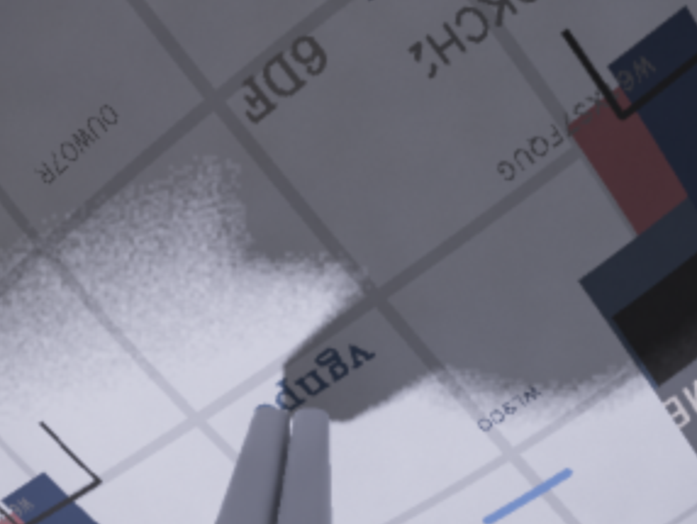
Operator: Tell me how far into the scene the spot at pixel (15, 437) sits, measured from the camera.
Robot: ~0.151 meters
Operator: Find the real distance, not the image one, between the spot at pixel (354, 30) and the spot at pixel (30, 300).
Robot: ~0.087 meters
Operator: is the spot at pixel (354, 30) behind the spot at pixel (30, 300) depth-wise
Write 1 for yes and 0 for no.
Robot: 0
